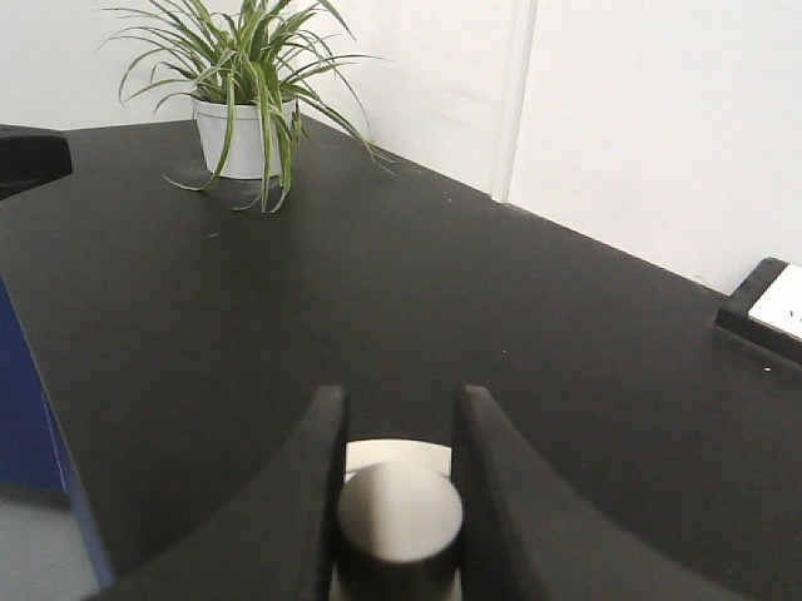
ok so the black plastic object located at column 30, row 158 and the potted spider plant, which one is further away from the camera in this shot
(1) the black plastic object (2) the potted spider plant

(2)

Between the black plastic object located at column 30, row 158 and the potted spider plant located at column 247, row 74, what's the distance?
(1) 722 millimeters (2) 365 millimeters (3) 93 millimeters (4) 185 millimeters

(1)

